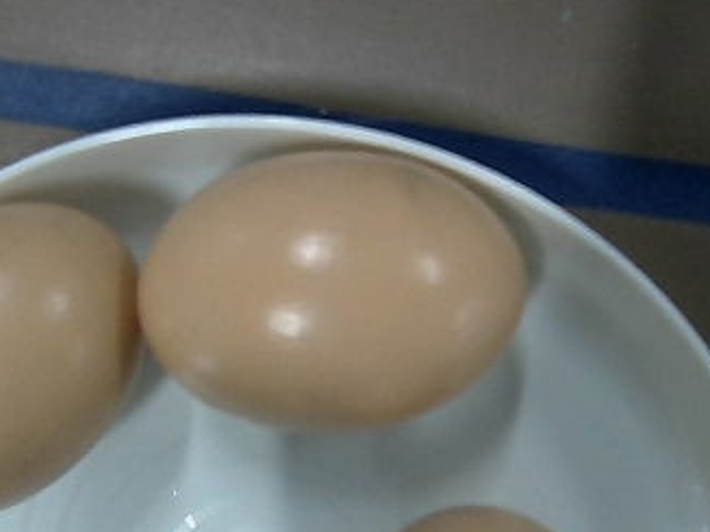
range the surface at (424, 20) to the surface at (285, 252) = 0.054 metres
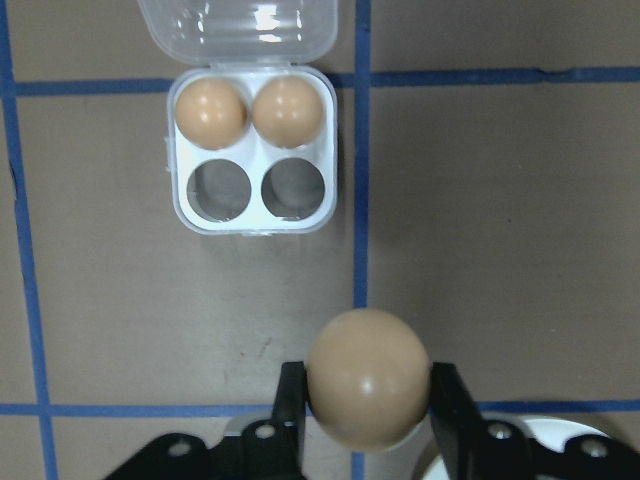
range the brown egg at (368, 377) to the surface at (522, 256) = 0.235 metres
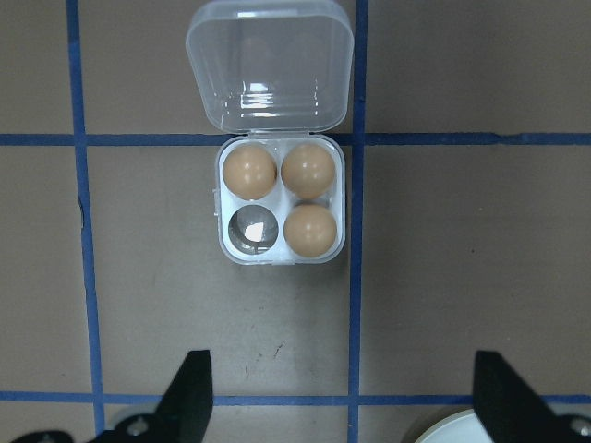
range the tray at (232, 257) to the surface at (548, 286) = 0.285 metres
